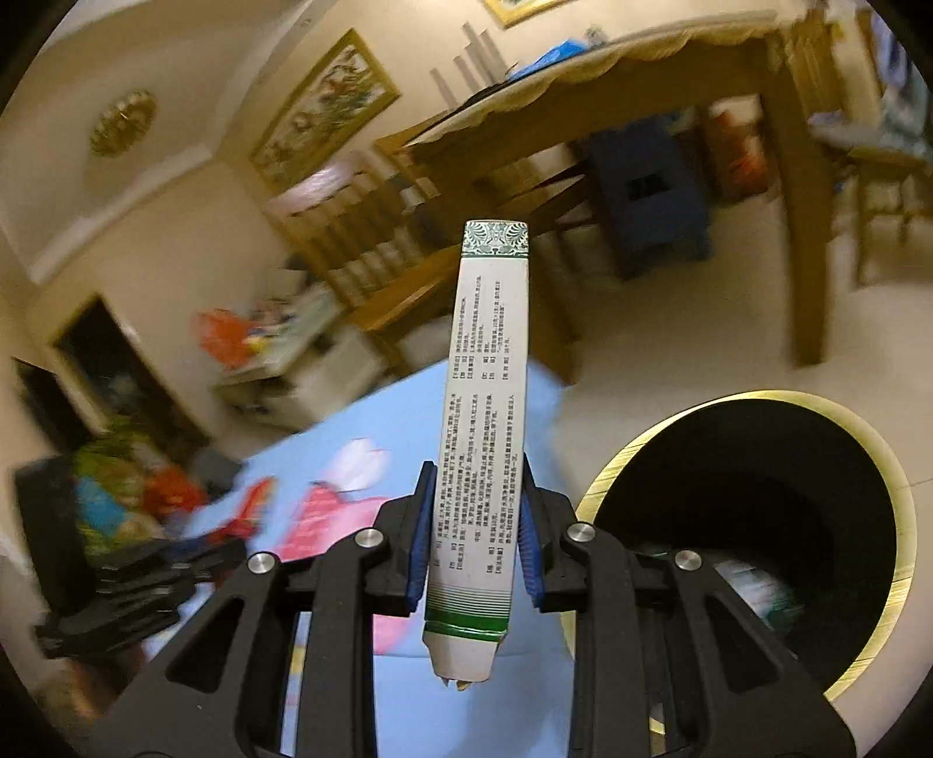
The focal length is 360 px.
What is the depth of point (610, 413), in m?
0.88
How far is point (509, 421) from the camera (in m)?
0.11
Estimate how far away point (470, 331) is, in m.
0.12
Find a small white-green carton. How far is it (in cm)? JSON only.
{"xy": [474, 533], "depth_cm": 9.7}
